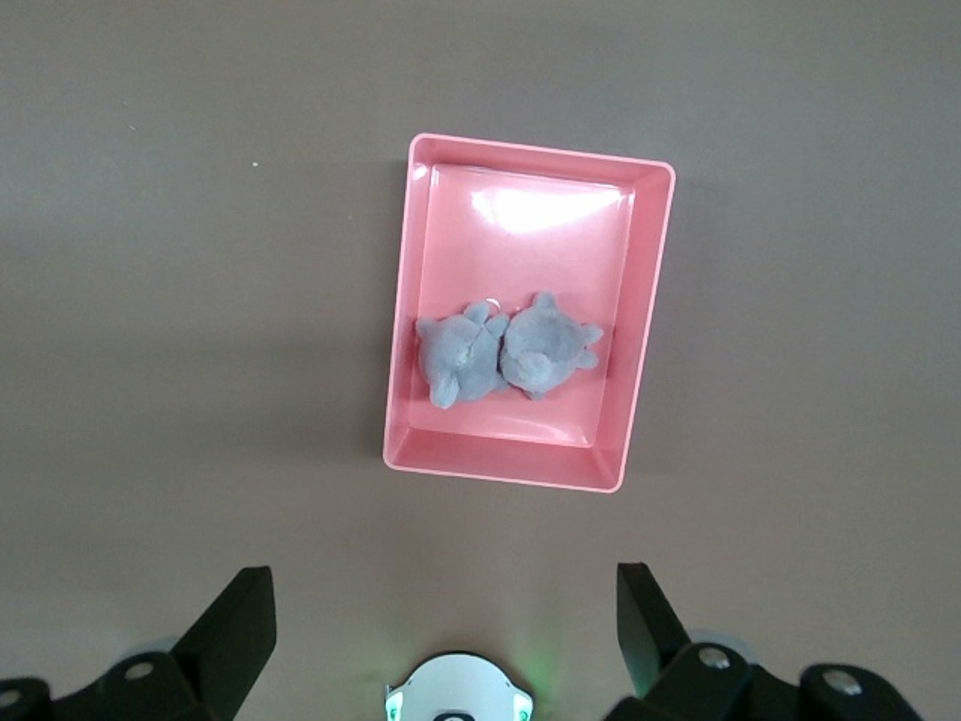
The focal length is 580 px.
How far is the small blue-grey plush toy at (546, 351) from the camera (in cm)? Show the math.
True size ~ 8.8 cm
Edges: (521, 388), (570, 319)
Apparent size = sqrt((570 - 521)**2 + (388 - 319)**2) = 85 px
Depth = focal length * true size / apparent size = 580 * 8.8 / 85 = 60.0 cm
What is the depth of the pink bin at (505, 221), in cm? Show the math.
True size ~ 24.6 cm
Edges: (396, 300), (647, 328)
Apparent size = sqrt((647 - 396)**2 + (328 - 300)**2) = 253 px
Depth = focal length * true size / apparent size = 580 * 24.6 / 253 = 56.4 cm
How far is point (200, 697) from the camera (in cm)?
11.0
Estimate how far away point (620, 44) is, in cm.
58.4
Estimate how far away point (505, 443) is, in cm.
66.7
